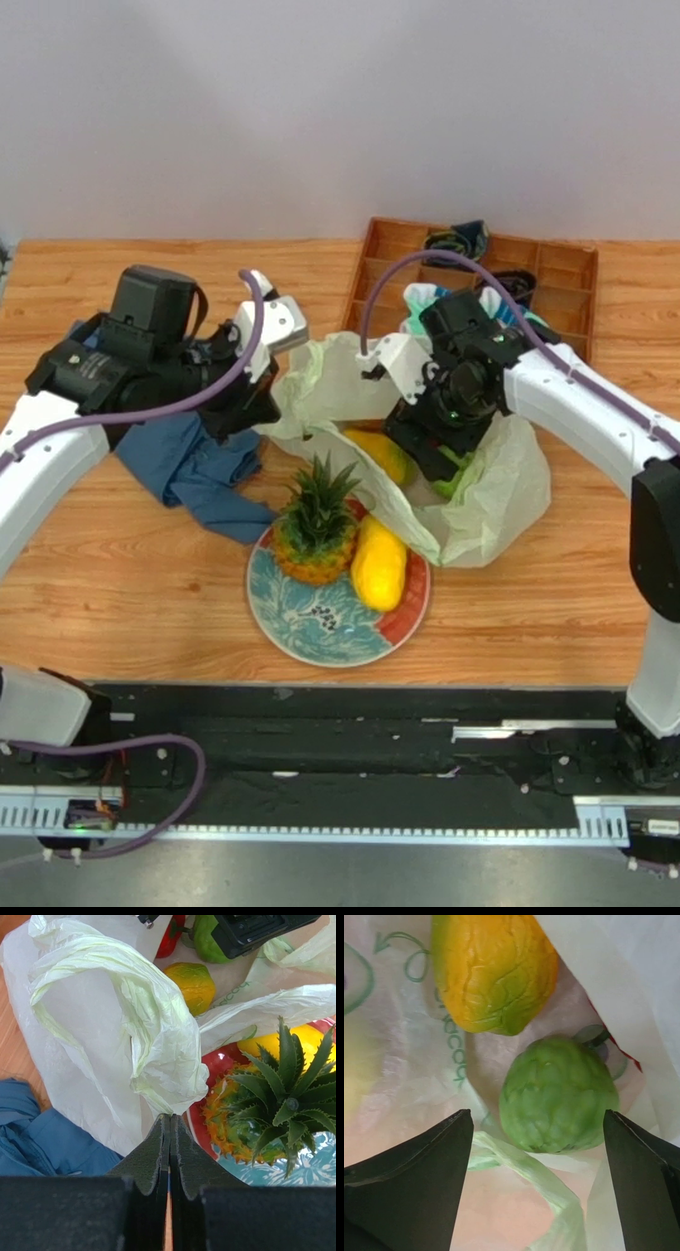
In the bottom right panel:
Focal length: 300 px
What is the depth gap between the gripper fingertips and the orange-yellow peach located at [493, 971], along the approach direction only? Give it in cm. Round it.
Approx. 3 centimeters.
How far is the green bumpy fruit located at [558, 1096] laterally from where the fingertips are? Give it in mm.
11 millimeters to the right.
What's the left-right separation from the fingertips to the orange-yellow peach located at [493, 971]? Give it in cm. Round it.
2 centimeters to the left.
